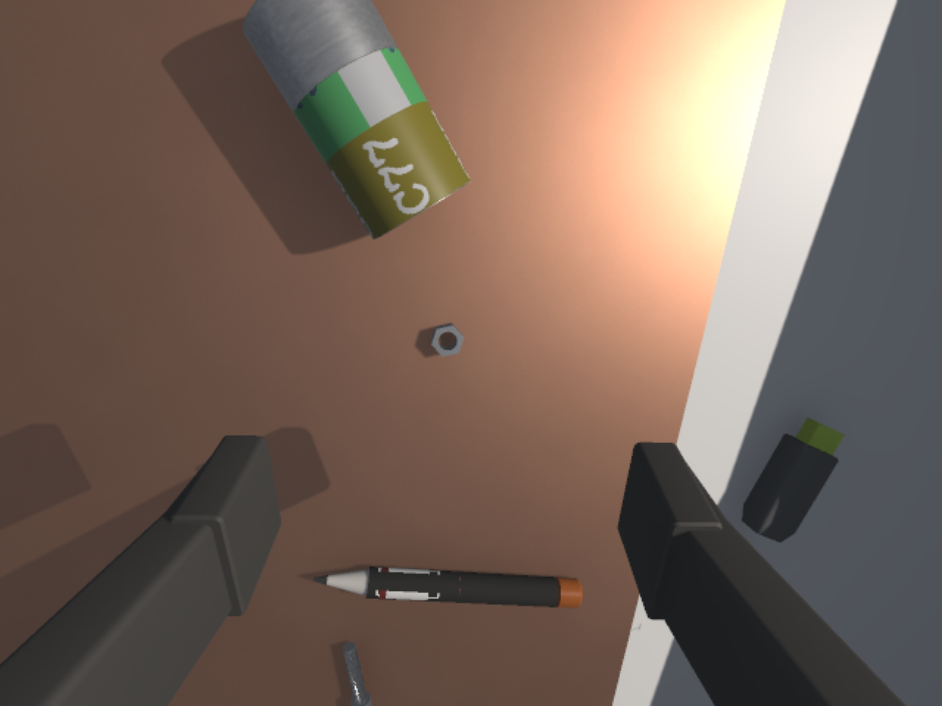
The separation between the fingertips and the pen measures 9.7cm.
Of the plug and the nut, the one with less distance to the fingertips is the nut.
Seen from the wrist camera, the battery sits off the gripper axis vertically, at 7.2cm up.
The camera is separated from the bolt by 20.4cm.
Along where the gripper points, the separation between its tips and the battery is 5.5cm.
